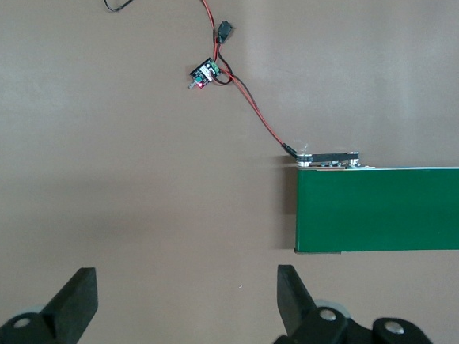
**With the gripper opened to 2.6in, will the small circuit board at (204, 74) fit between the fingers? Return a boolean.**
True

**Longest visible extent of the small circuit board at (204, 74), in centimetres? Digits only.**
6.6

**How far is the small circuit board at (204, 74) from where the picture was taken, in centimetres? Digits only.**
56.9

